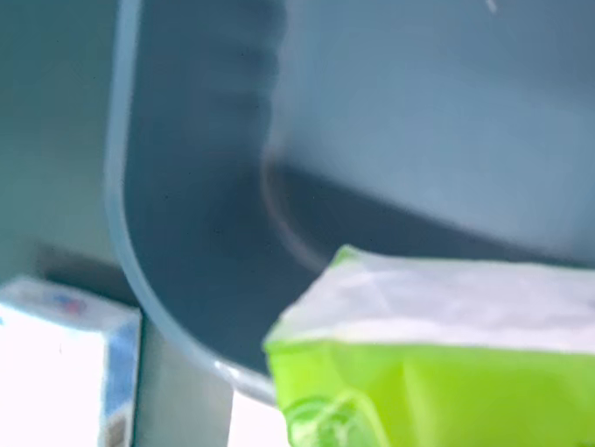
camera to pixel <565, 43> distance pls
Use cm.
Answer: The distance from the camera to pixel <565, 43> is 18.6 centimetres.
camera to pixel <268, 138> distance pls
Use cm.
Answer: The distance from the camera to pixel <268, 138> is 23.2 centimetres.
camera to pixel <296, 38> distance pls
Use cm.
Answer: The distance from the camera to pixel <296, 38> is 22.3 centimetres.
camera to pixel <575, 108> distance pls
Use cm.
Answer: The distance from the camera to pixel <575, 108> is 18.7 centimetres.
